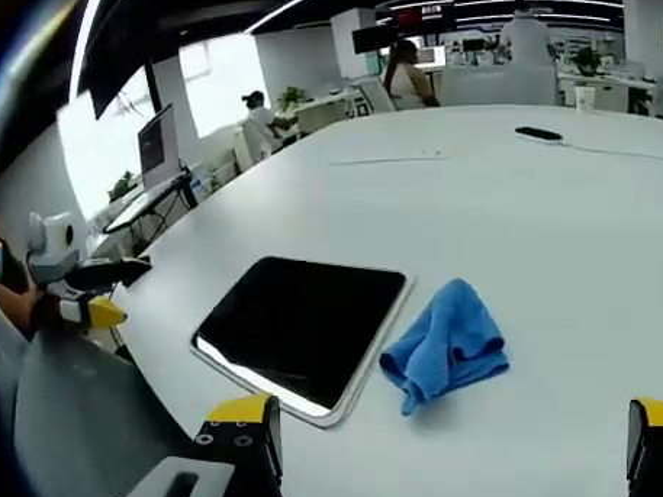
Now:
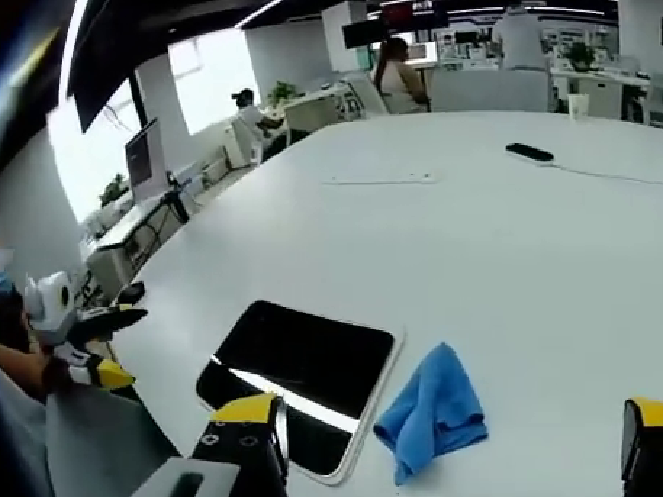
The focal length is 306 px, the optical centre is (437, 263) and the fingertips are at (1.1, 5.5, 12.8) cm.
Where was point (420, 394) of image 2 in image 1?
[433, 320]
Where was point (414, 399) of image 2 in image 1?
[426, 328]
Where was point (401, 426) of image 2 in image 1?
[411, 353]
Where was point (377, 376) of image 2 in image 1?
[385, 315]
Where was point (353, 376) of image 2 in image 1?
[358, 316]
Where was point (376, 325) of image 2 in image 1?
[386, 268]
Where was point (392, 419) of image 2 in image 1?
[401, 348]
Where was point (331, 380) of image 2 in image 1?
[334, 322]
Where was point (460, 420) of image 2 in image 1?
[477, 348]
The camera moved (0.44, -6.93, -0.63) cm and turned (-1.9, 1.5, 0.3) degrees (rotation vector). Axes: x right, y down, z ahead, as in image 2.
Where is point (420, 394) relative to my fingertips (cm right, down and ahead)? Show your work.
In image 1: (433, 320)
Lens distortion: too large to triangulate
Depth ≈ 23.0 cm
Right of the camera ≈ -1.3 cm
Down from the camera ≈ 10.5 cm
From the fingertips = (right, down, depth) - fingertips = (-1.3, 10.5, 23.0) - (1.1, 5.5, 12.8) = (-2.4, 5.0, 10.2) cm
Would closing now pinch that exact spot? no
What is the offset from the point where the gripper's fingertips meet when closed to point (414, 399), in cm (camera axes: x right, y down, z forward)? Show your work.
In image 1: (426, 328)
Lens distortion: too large to triangulate
Depth ≈ 23.5 cm
Right of the camera ≈ -1.9 cm
Down from the camera ≈ 11.2 cm
From the fingertips = (right, down, depth) - fingertips = (-1.9, 11.2, 23.5) - (1.1, 5.5, 12.8) = (-3.0, 5.7, 10.7) cm
Would closing now pinch that exact spot? no
